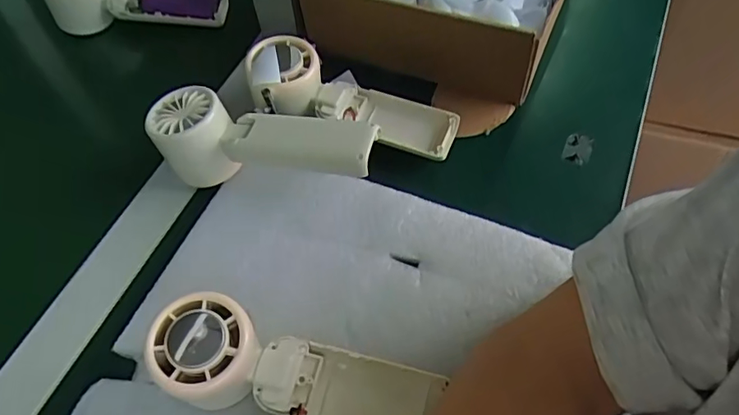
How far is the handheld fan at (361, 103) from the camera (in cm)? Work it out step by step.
Edge pixels: (244, 65), (459, 123)
Actual size ≈ 17.0 cm
Apparent size = √((459 − 244)² + (123 − 65)²) = 223 px
Focal length ≈ 540 px
Depth = focal length × actual size ÷ apparent size = 540 × 17.0 ÷ 223 = 41.2 cm
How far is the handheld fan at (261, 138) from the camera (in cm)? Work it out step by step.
Edge pixels: (144, 124), (368, 173)
Actual size ≈ 16.1 cm
Apparent size = √((368 − 144)² + (173 − 124)²) = 229 px
Depth = focal length × actual size ÷ apparent size = 540 × 16.1 ÷ 229 = 38.0 cm
